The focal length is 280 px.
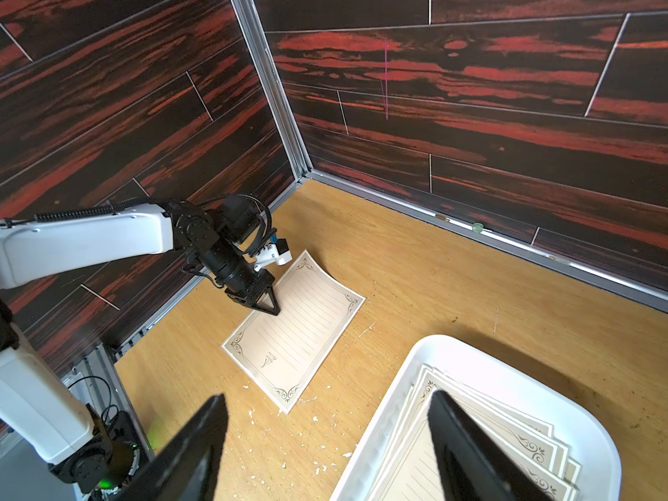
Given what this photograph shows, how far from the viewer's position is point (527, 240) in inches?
23.00

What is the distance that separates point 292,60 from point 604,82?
0.590 metres

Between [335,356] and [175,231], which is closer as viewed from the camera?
[175,231]

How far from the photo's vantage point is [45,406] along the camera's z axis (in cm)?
34.4

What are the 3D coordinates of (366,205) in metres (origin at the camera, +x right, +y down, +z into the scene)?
(0.088, -0.115, 0.769)

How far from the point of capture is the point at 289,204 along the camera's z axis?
850 mm

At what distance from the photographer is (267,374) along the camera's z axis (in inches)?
21.58

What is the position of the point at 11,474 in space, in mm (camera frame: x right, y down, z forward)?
(-647, 418, 534)

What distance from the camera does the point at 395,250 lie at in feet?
2.158

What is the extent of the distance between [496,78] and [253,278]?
494mm

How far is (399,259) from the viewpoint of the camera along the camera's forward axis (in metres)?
0.641

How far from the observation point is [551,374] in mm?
452

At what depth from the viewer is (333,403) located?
1.615 ft

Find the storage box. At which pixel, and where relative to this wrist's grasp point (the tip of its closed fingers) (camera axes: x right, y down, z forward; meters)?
[541, 390], offset (0.280, 0.124, 0.295)

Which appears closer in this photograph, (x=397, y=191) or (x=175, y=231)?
(x=175, y=231)

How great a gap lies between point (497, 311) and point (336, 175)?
55.3 cm

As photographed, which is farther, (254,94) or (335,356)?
(254,94)

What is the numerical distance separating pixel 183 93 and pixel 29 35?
245mm
